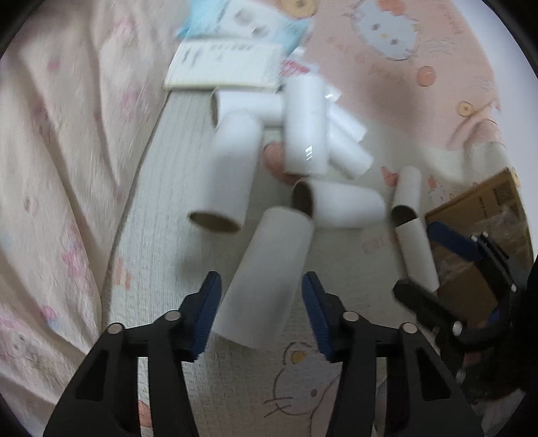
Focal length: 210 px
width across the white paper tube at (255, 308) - 0.043 m
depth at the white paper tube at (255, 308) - 0.121 m
